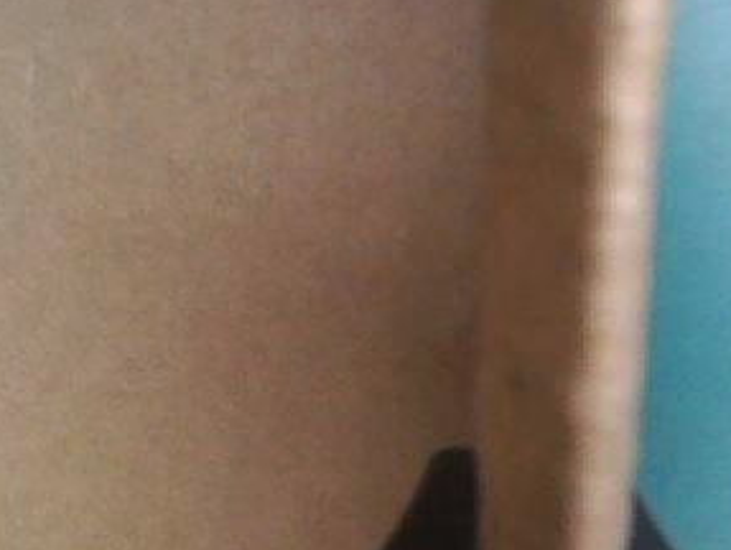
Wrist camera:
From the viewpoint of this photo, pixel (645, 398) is 22.7 centimeters away.
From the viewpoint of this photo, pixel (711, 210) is 21.9 centimeters away.
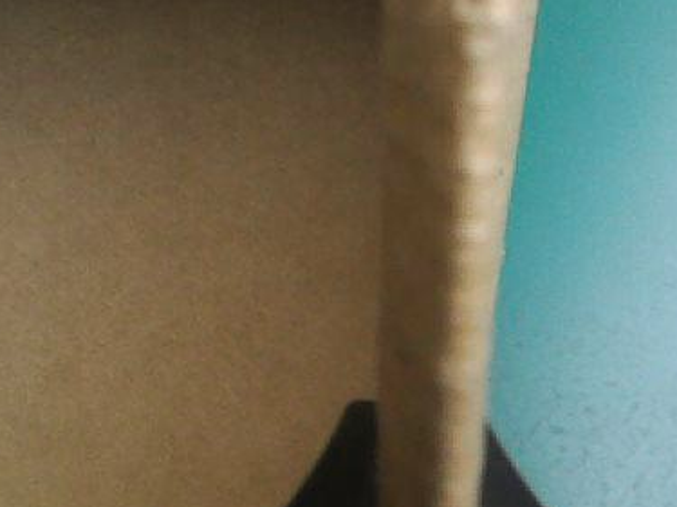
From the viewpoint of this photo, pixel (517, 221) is 41.6 centimeters away.
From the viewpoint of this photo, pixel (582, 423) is 36.9 centimeters away.
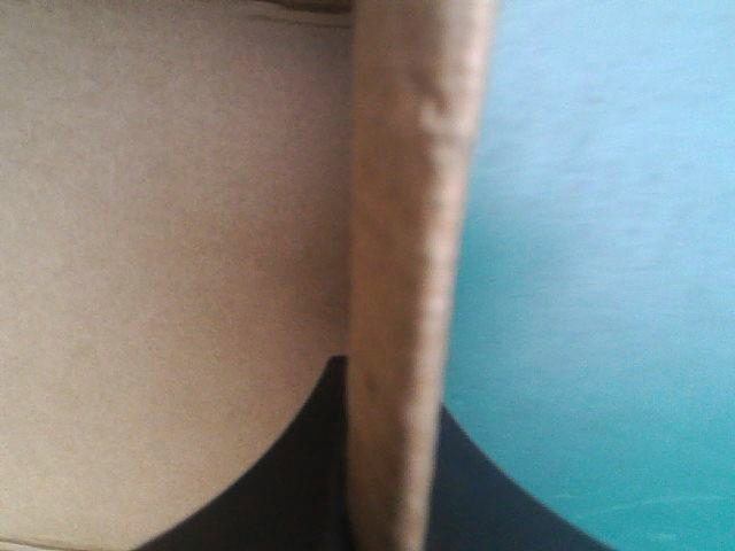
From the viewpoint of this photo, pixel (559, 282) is 16.5 centimeters away.
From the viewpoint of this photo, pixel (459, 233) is 16.3 centimeters away.
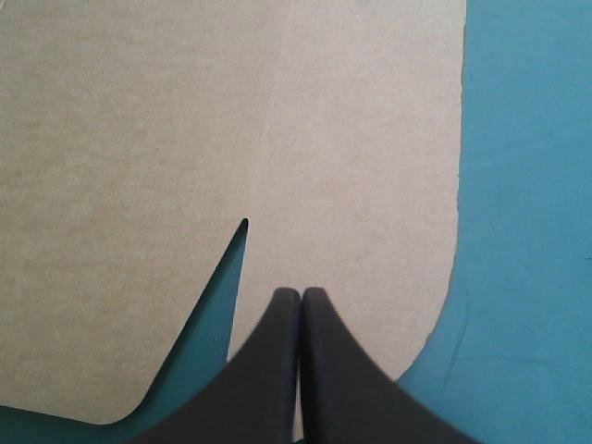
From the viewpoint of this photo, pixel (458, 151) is 21.9 centimeters away.
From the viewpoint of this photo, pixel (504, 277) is 20.0 centimeters away.
